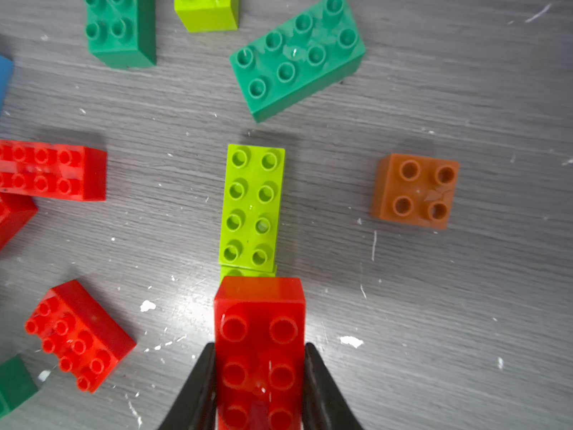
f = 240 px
What's the length of the vector from the red brick @ 259,308 to the point at 57,414?

228 millimeters

What's the distance from my viewpoint to the point at 407,389?

152 millimeters

Would the red brick @ 259,308 be more than 40 millimeters from the camera in this shot?

Yep

Is it the point at 134,382 or the point at 485,101 that's farther from the camera?

The point at 134,382

What depth does the camera see the point at 57,414 at?

170 millimeters

Can you tell how far the point at 476,58 is from the camera?

139 millimeters

